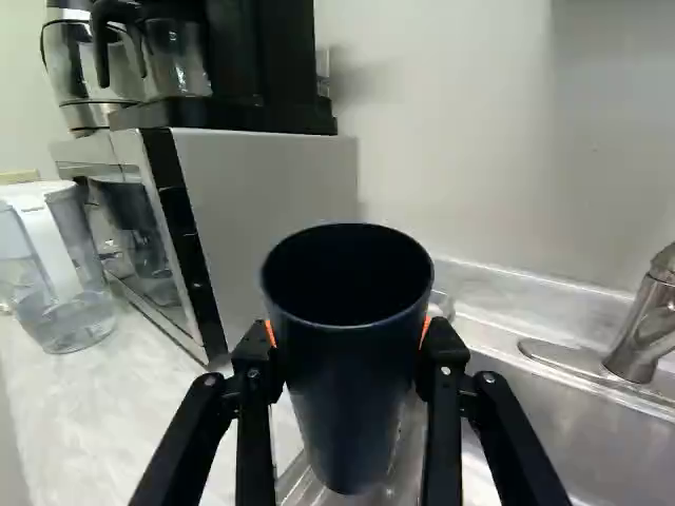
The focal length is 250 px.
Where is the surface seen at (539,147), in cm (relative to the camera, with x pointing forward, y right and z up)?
(39.8, 30.8, 18.7)

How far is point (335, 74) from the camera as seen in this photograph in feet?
1.785

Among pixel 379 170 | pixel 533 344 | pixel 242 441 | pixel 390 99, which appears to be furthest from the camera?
pixel 379 170

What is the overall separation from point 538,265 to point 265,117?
0.518 metres

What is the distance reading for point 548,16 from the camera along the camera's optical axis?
13.33 inches

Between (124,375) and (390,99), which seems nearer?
(124,375)

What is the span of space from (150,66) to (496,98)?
55.1cm

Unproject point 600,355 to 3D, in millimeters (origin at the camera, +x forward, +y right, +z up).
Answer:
(374, 386, -141)

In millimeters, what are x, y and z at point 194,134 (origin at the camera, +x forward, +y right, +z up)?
(262, -160, 135)

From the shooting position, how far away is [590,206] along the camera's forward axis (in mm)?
388

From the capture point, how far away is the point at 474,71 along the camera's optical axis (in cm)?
41.1

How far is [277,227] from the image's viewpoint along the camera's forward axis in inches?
15.20

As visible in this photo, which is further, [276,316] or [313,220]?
[313,220]

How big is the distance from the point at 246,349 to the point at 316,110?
1.450 ft

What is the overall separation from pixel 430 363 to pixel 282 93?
0.413 meters

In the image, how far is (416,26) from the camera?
1.421 feet

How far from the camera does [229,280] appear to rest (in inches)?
13.31

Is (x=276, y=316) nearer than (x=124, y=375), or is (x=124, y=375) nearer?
(x=276, y=316)

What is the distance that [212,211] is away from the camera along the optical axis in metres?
0.297

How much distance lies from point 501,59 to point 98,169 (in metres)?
0.613

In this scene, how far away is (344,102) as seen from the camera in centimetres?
55.6

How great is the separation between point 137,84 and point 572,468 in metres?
0.938

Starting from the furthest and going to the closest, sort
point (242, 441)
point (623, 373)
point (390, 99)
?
1. point (390, 99)
2. point (623, 373)
3. point (242, 441)
